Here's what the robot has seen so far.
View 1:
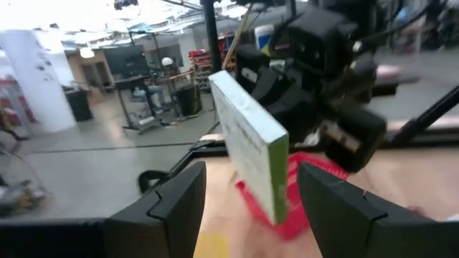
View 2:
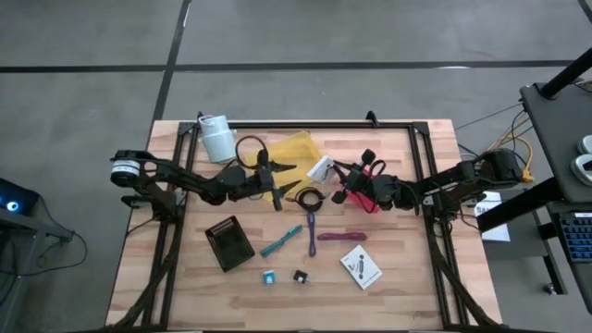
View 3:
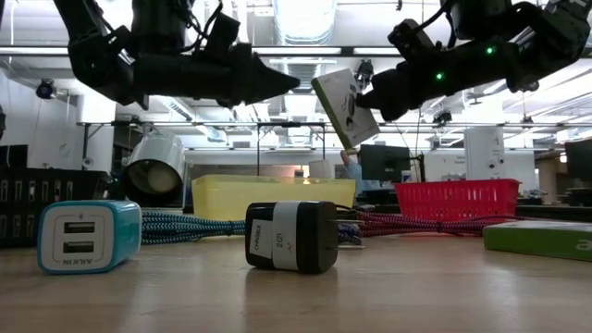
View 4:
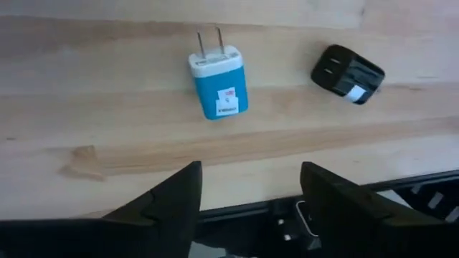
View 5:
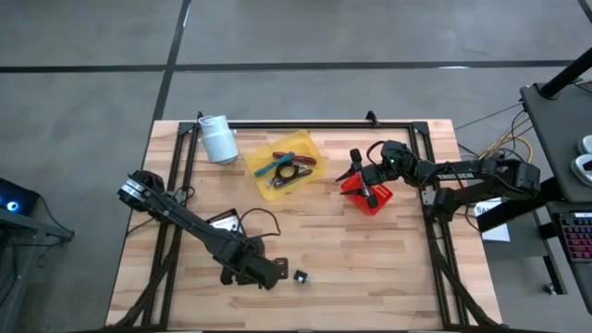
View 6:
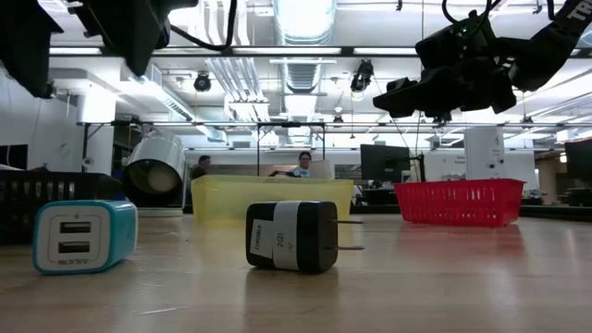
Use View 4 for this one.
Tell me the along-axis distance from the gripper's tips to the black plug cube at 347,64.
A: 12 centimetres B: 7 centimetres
B
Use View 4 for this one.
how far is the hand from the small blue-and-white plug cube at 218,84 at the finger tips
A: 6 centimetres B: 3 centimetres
A
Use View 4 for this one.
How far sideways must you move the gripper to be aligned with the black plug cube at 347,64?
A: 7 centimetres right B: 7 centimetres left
A
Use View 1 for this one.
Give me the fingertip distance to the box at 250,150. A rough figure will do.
5 centimetres
